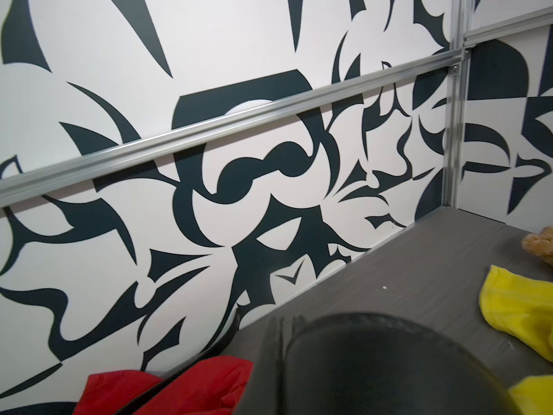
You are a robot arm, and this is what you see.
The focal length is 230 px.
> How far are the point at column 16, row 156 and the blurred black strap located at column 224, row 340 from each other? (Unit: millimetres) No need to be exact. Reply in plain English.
445 millimetres
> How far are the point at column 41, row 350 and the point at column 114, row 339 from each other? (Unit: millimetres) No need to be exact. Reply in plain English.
100 millimetres
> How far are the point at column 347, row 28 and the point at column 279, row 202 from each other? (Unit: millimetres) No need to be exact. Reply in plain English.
366 millimetres
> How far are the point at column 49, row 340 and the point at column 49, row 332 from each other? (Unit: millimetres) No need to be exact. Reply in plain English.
14 millimetres
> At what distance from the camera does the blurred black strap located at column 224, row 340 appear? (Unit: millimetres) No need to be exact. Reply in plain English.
Estimated at 501 millimetres.
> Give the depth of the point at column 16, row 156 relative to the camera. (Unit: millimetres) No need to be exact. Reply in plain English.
Approximately 323 millimetres.
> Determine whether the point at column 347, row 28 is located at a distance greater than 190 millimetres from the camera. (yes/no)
Yes
